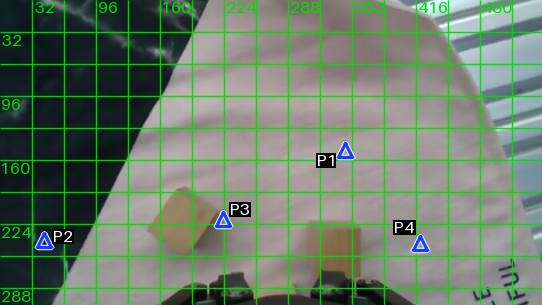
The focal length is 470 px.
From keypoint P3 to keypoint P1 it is 94 mm.
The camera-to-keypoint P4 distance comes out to 318 mm.
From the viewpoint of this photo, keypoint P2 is 315 mm away.
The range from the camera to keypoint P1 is 318 mm.
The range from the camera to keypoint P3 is 317 mm.
